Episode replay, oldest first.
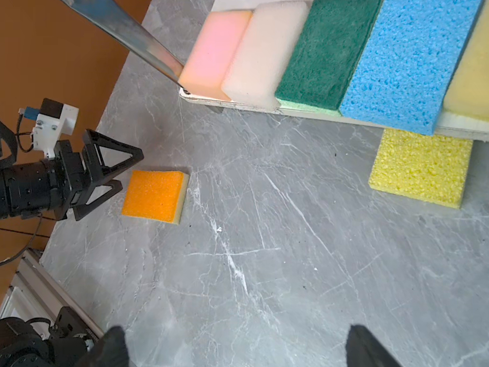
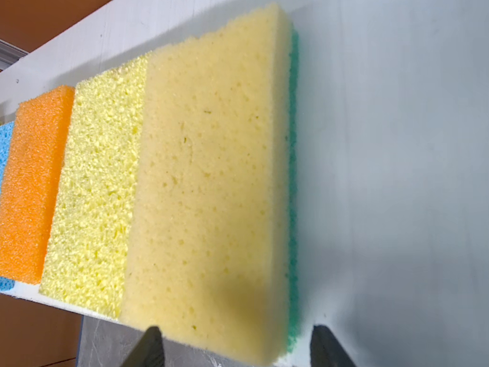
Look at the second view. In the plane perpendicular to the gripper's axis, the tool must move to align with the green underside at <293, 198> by 0.023 m right and 0.021 m up.
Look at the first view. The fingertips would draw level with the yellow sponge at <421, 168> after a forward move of 0.197 m.
